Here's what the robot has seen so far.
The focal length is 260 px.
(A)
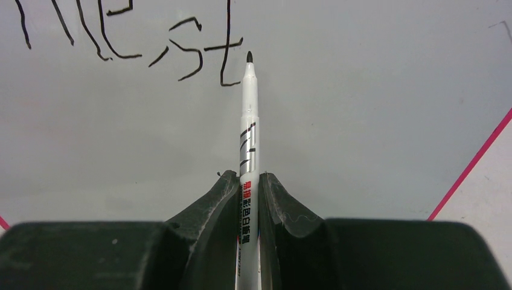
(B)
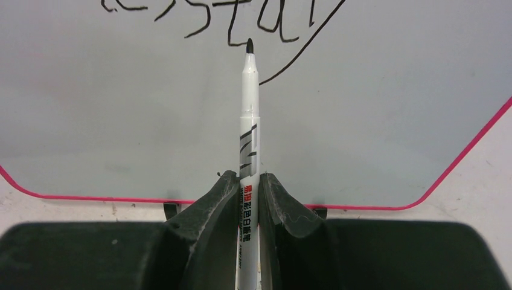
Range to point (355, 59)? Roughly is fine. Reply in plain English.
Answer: From the viewpoint of this photo, point (355, 59) is 17 centimetres away.
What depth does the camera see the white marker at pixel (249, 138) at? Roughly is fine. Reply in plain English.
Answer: From where the picture was taken, the white marker at pixel (249, 138) is about 12 centimetres away.
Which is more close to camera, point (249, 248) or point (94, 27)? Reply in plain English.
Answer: Of point (249, 248) and point (94, 27), the one in front from the camera's view is point (249, 248).
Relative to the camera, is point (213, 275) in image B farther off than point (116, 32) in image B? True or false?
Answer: False
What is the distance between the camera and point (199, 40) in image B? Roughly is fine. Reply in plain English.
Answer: The distance between the lens and point (199, 40) in image B is 16 centimetres.
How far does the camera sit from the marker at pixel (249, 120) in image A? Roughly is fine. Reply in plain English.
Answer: The camera is separated from the marker at pixel (249, 120) in image A by 13 centimetres.
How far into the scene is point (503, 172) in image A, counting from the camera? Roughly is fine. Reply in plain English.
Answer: In camera coordinates, point (503, 172) in image A has a depth of 35 centimetres.
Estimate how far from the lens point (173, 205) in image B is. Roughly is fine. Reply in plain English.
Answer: The camera is separated from point (173, 205) in image B by 27 centimetres.
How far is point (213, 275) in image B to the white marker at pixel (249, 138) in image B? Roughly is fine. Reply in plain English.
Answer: As the crow flies, point (213, 275) in image B to the white marker at pixel (249, 138) in image B is 7 centimetres.
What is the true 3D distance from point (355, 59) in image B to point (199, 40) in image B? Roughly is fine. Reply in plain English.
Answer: The straight-line distance between point (355, 59) in image B and point (199, 40) in image B is 10 centimetres.
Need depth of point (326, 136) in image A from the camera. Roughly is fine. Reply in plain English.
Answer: From where the picture was taken, point (326, 136) in image A is about 20 centimetres away.
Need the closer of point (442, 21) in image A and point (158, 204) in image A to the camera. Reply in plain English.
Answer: From the camera's viewpoint, the closer of point (442, 21) in image A and point (158, 204) in image A is point (442, 21) in image A.
